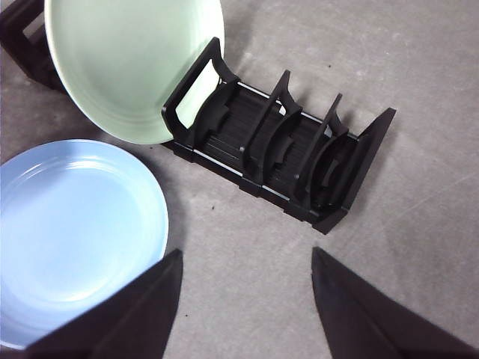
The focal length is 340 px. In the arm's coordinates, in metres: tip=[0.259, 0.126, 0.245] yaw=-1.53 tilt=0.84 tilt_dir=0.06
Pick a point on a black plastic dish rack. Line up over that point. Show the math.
Black plastic dish rack: at (303, 179)
Spot straight below the gripper: (248, 315)
Offset right in the picture: about 0.048 m
Offset up in the picture: about 0.107 m
Picture right, in the arm's axes = (cos(yaw), sin(yaw)) = (cos(-1.53), sin(-1.53)) = (0.041, -0.999)
Picture up, in the arm's axes = (-sin(yaw), cos(yaw)) = (0.999, 0.041)
Move = offset right * picture right + offset up * picture up = 0.048 * (0.041, -0.999) + 0.107 * (0.999, 0.041) = (0.109, -0.044) m
New position = tip + move = (0.259, 0.126) + (0.109, -0.044) = (0.368, 0.082) m
Length of the move = sqrt(0.109^2 + (-0.044)^2) = 0.118 m
Lined up before the move (within 0.02 m)? 0.118 >= 0.02, so no
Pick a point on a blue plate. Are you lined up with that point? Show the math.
Blue plate: at (85, 216)
Spot straight below the gripper: (248, 315)
Offset right in the picture: about -0.163 m
Offset up in the picture: about 0.089 m
Picture right, in the arm's axes = (cos(yaw), sin(yaw)) = (cos(-1.53), sin(-1.53)) = (0.041, -0.999)
Picture up, in the arm's axes = (-sin(yaw), cos(yaw)) = (0.999, 0.041)
Move = offset right * picture right + offset up * picture up = -0.163 * (0.041, -0.999) + 0.089 * (0.999, 0.041) = (0.082, 0.166) m
New position = tip + move = (0.259, 0.126) + (0.082, 0.166) = (0.341, 0.292) m
Length of the move = sqrt(0.082^2 + 0.166^2) = 0.185 m
Lined up (within 0.02 m)? 0.185 >= 0.02, so no
